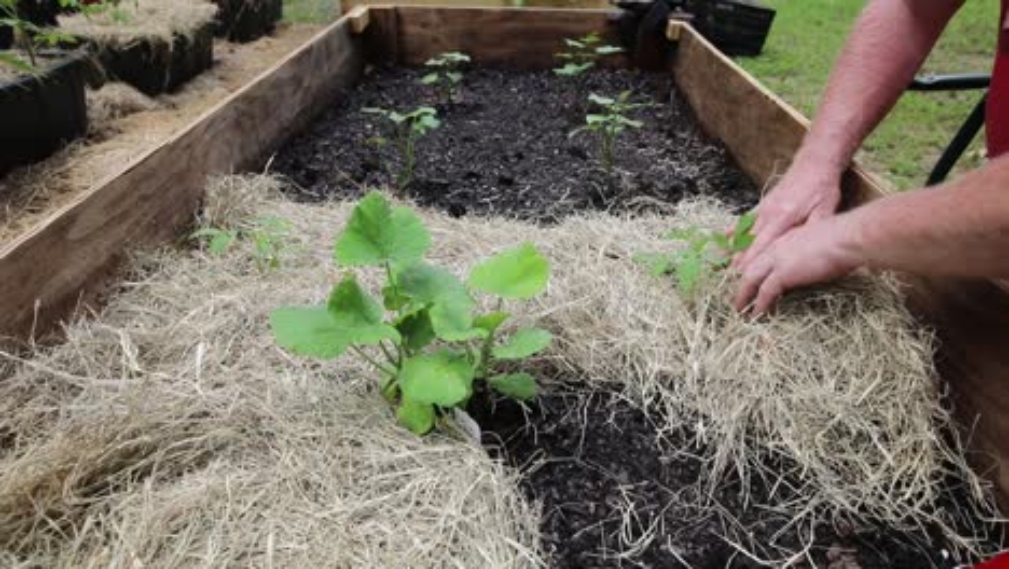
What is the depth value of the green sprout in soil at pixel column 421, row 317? ~91.8 centimetres.
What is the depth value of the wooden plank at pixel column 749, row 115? ~151.5 centimetres.
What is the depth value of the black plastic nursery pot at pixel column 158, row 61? ~224.9 centimetres.
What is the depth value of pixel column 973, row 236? ~85.0 centimetres.
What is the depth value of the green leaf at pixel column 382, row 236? ~92.2 centimetres.
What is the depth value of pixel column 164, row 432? ~89.6 centimetres.
